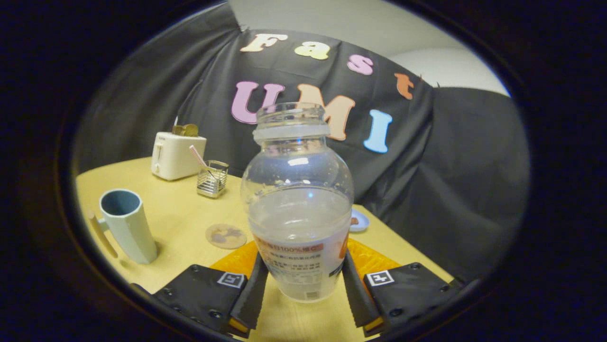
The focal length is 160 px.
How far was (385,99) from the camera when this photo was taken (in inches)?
32.19

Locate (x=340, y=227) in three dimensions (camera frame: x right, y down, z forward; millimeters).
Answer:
(18, 31, 78)

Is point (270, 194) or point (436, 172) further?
point (436, 172)

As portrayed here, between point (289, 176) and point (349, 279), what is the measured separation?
0.281 ft

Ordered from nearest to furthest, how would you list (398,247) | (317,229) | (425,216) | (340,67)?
(317,229) → (398,247) → (425,216) → (340,67)

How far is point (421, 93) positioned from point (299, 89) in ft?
3.253

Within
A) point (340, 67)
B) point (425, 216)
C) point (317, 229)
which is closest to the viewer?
point (317, 229)

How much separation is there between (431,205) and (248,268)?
0.956 metres

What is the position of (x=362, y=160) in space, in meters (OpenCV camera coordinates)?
(0.313, -0.107, 0.841)

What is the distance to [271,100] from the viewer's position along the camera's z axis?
782 mm

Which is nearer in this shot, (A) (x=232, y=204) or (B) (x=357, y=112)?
(A) (x=232, y=204)

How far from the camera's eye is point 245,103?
778mm

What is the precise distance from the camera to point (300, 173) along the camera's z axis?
0.073 meters

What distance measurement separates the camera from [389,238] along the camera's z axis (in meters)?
0.409

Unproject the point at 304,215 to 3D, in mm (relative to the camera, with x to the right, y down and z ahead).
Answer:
(-1, 21, 72)

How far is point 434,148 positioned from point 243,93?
126.5 cm

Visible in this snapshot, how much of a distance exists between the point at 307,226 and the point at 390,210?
0.944m

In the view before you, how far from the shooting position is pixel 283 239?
70 mm

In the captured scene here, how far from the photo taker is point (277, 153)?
0.249 feet

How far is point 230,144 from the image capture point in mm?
807

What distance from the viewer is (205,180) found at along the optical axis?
377mm

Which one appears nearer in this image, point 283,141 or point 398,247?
point 283,141

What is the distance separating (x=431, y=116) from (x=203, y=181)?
4.611ft
